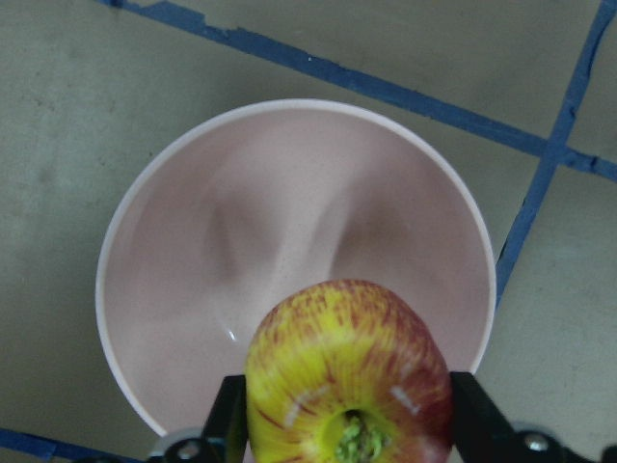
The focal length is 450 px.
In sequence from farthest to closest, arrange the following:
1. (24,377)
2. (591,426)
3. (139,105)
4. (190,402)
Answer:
(591,426) > (24,377) > (139,105) > (190,402)

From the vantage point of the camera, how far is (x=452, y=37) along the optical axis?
0.722 feet

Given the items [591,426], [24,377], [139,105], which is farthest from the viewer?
[591,426]

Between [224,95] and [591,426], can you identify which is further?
[591,426]

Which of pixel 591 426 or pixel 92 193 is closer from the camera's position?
pixel 92 193

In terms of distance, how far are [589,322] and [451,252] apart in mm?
125

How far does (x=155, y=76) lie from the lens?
21.4 centimetres

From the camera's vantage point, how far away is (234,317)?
0.24 metres

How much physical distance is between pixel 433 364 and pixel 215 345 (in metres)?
0.12

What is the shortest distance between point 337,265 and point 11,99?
0.18 meters

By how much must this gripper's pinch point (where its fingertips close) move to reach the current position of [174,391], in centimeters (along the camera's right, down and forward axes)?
(-6.8, 0.7, 2.1)

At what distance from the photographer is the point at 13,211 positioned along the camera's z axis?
0.22 metres

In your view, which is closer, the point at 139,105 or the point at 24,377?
the point at 139,105

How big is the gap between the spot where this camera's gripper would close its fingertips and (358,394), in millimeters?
31

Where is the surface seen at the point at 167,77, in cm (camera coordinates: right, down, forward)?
(-7.0, -7.4, 21.5)

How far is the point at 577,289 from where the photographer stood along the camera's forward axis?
25.1 centimetres

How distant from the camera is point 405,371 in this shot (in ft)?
0.43

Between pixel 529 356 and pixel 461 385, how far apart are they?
0.469 feet

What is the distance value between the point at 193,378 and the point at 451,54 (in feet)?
0.64

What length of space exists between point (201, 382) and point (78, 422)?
0.10m

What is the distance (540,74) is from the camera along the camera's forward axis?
0.23 metres

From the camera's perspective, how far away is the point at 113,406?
24.5cm

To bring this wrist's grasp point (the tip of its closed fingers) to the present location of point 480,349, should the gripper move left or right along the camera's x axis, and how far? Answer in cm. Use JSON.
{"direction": "right", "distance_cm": 5.5}

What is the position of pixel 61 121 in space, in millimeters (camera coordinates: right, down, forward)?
(-121, -53, 215)

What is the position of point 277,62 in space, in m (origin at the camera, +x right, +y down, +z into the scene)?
(-0.017, -0.082, 0.217)

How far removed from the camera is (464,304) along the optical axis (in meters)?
0.19

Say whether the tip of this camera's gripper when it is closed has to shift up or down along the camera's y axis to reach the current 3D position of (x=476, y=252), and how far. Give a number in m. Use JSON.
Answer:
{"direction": "up", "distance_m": 0.050}
